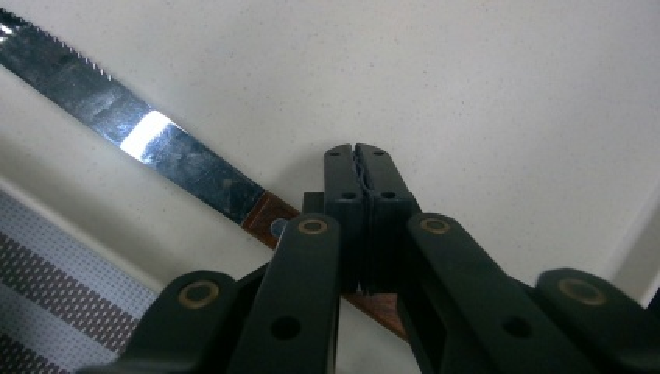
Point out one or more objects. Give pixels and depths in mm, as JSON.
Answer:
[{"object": "serrated blade", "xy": [157, 148], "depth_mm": 99}]

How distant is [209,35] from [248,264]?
7.1 centimetres

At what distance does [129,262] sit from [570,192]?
0.148 metres

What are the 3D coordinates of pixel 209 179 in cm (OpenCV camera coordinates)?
(-3.6, -0.2, 10.1)

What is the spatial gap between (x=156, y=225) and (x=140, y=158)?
0.79 inches

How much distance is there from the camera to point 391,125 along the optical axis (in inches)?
4.42

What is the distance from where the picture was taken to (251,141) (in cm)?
10.4

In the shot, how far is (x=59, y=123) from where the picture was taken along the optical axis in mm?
95

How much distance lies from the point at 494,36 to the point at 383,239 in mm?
91

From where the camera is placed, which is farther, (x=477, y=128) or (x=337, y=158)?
(x=477, y=128)

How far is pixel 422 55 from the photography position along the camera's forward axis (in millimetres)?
114

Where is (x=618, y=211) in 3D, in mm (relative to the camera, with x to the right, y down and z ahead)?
(109, 9, 126)

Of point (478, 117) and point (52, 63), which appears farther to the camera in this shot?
point (478, 117)

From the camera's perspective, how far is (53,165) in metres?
0.094

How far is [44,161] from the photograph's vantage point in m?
0.094

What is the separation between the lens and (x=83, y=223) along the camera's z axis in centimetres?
9.0

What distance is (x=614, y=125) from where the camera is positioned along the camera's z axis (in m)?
0.126
